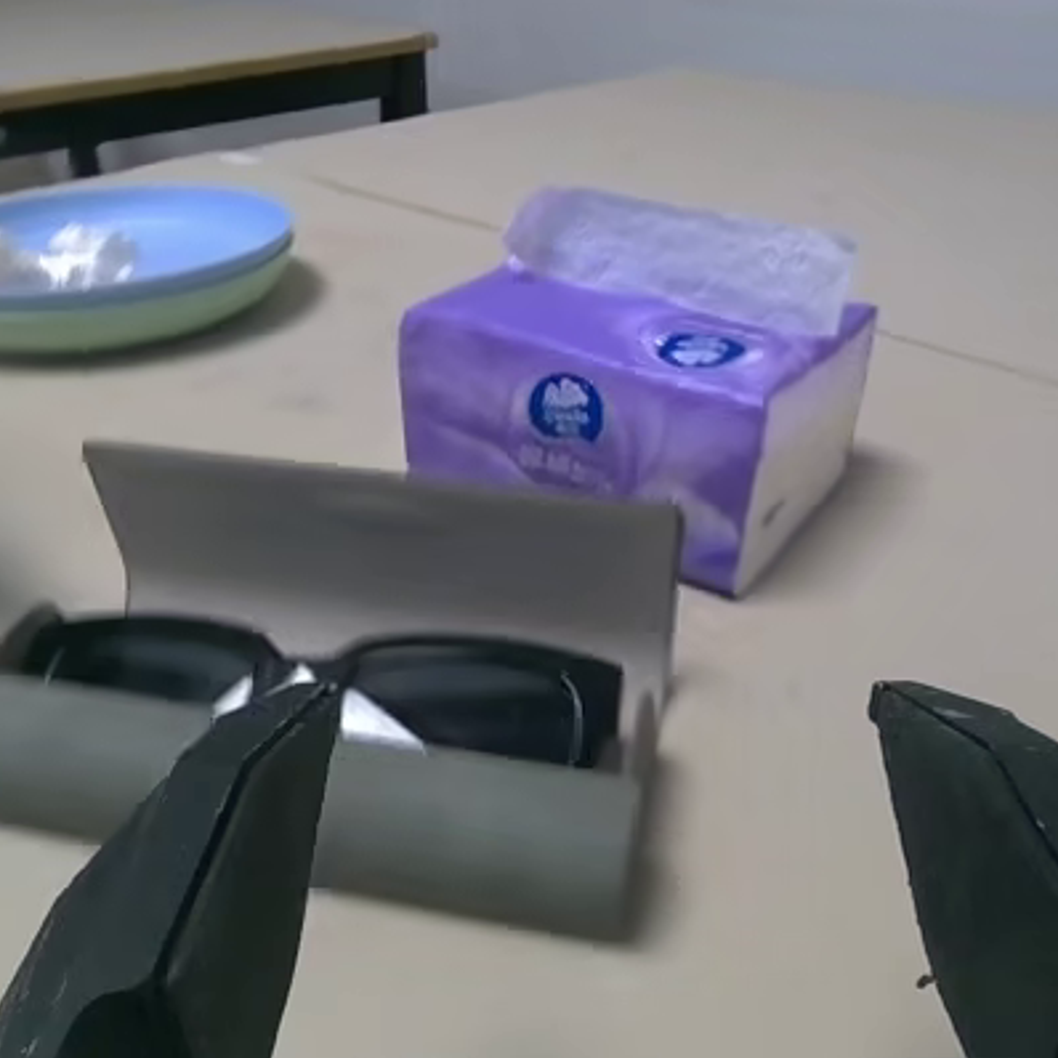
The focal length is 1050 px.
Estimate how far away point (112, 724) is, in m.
0.218
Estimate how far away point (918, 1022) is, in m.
0.188
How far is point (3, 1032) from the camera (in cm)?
7.3
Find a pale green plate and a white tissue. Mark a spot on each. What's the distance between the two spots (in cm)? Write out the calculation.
Pale green plate: pixel (97, 328), depth ~ 44.0 cm
White tissue: pixel (769, 275), depth ~ 29.8 cm
Gap across the image ~ 24.7 cm
Depth gap = 44.0 - 29.8 = 14.2 cm
Distance = sqrt(gap across the image**2 + depth gap**2) = sqrt(24.7**2 + 14.2**2) = 28.5 cm
